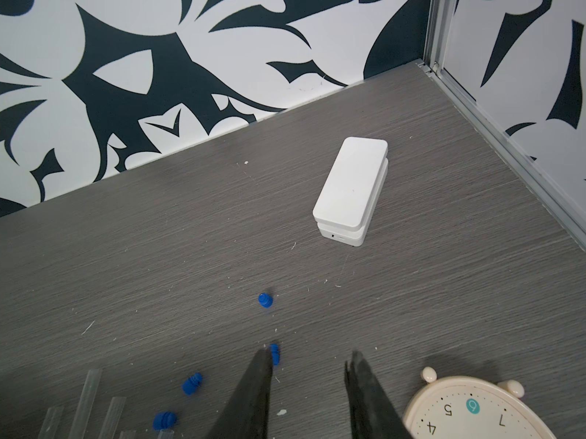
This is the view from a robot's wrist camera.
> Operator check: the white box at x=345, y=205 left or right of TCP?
Right
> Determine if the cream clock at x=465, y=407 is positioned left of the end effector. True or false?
False
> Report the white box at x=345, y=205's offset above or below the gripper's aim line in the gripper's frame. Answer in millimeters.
Down 38 millimeters
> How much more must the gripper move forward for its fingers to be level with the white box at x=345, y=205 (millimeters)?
~236 millimeters
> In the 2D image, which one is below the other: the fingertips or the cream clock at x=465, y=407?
The cream clock at x=465, y=407
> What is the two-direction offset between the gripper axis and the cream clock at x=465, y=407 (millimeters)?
Right 130 millimeters and down 146 millimeters
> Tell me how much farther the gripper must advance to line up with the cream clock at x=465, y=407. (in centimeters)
~6.4 centimeters
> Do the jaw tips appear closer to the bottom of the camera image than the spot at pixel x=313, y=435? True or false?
False
